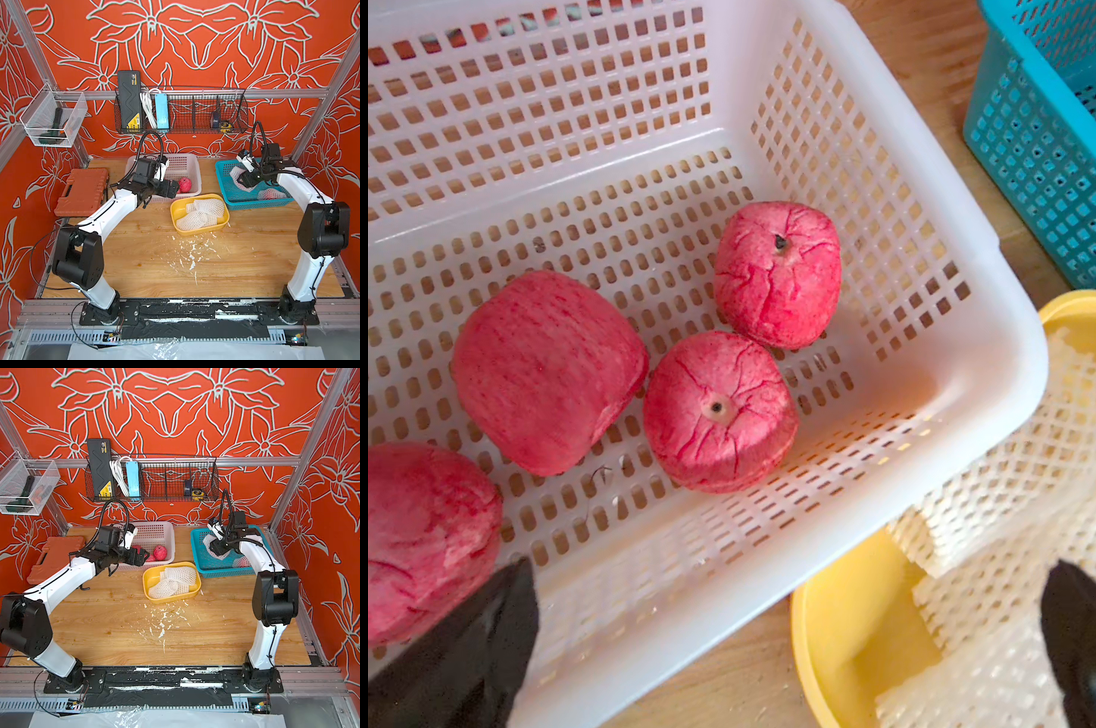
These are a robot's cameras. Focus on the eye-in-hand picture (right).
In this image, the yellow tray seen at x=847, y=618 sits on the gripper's right.
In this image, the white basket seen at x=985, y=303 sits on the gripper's right.
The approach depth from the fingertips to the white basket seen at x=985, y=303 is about 13.1 cm.
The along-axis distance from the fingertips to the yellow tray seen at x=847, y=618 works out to 9.4 cm.
